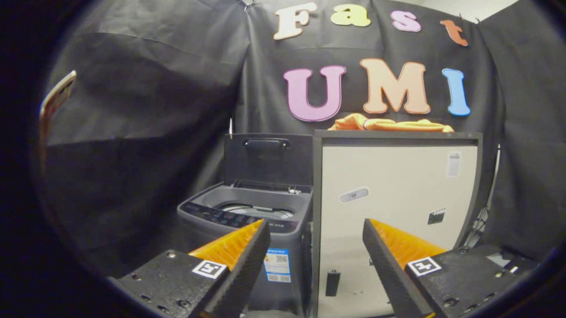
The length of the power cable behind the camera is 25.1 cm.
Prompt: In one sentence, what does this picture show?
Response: A gripper with two orange-and-black fingers faces a top-loading washing machine and a pale cabinet, with colourful letters on a black curtain behind them.

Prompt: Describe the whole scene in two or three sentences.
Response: A wide-angle view looks past two gripper fingers with square markers at a dark washing machine with its lid open, standing beside a pale cabinet. Orange fabric lies on top of the cabinet. Black curtains hang behind, with colourful letters fixed to them.

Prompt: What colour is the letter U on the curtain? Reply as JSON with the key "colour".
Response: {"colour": "pink"}

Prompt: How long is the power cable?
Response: 25.1 cm

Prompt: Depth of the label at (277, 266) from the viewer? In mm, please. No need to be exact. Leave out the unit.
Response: 401

